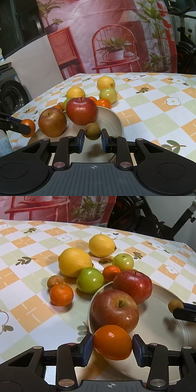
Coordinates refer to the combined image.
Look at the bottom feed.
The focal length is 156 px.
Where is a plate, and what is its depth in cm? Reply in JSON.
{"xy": [187, 332], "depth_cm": 25.9}
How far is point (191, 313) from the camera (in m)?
0.217
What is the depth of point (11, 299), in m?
0.226
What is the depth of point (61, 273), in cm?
29.9
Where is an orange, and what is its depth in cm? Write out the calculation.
Location: (112, 342)
Edge pixels: (112, 324), (112, 360)
Apparent size = 360 - 324 = 36 px
Physical size ≈ 3.4 cm
Distance = focal length · physical size / apparent size = 156 · 3.4 / 36 = 14.7 cm
